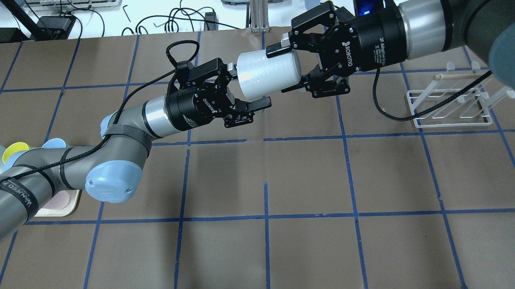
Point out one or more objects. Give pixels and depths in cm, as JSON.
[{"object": "black power adapter", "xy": [211, 16], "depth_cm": 121.2}, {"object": "aluminium frame post", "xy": [259, 9], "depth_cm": 97.4}]
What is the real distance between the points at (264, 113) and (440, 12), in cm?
61.9
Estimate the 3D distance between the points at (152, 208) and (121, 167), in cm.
40.3
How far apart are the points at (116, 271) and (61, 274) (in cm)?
14.8
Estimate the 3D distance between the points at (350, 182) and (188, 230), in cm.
48.0
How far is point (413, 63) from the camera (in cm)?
97.2
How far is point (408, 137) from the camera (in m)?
0.86
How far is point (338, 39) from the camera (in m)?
0.38
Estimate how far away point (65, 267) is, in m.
0.76
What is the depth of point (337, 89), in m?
0.44
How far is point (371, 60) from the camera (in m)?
0.37
